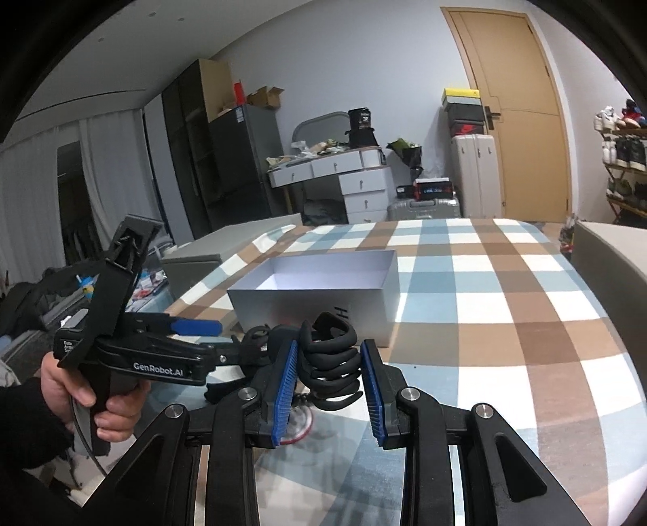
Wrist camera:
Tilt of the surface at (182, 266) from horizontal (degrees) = 85 deg
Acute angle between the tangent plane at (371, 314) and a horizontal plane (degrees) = 84 deg
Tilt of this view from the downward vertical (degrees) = 70 deg
